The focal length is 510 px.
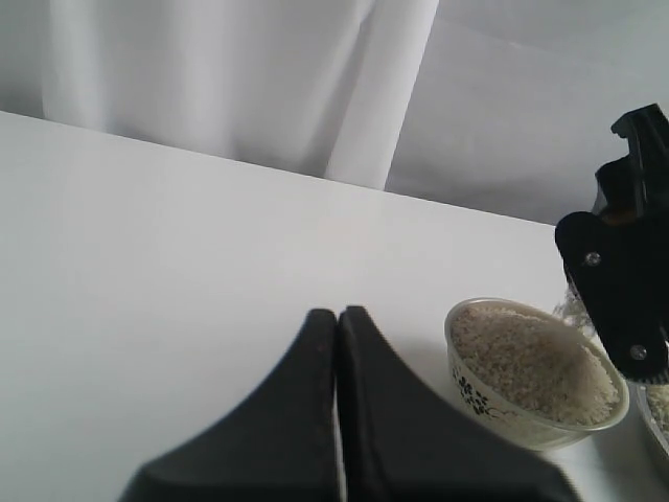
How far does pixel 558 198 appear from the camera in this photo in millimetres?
749

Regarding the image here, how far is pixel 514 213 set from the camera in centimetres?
76.3

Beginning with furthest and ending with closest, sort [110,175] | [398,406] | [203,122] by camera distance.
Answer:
[203,122], [110,175], [398,406]

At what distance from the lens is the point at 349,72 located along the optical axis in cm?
63.5

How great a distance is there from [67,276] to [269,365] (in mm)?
180

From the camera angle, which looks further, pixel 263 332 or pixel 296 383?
pixel 263 332

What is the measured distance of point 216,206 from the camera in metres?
0.56

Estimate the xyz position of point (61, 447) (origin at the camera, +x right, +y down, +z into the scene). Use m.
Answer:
(-0.152, 0.122, 0.290)

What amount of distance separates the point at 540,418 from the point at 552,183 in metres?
0.51

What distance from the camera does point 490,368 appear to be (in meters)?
0.36

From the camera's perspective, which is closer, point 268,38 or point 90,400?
point 90,400

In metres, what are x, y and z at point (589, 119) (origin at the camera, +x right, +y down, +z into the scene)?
(0.338, -0.142, 0.685)

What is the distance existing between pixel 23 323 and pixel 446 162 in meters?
0.54

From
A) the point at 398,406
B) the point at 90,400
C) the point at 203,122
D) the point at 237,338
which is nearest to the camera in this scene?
the point at 398,406

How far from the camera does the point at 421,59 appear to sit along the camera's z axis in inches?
24.38

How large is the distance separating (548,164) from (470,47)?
0.675 feet

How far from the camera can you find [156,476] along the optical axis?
5.4 cm

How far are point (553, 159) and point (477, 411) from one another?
48.7 cm

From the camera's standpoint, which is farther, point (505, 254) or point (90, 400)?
point (505, 254)

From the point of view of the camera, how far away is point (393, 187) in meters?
0.73

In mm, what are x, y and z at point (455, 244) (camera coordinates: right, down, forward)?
(144, 19, 604)

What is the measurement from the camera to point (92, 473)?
0.28 meters

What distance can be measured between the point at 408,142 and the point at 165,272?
0.39m
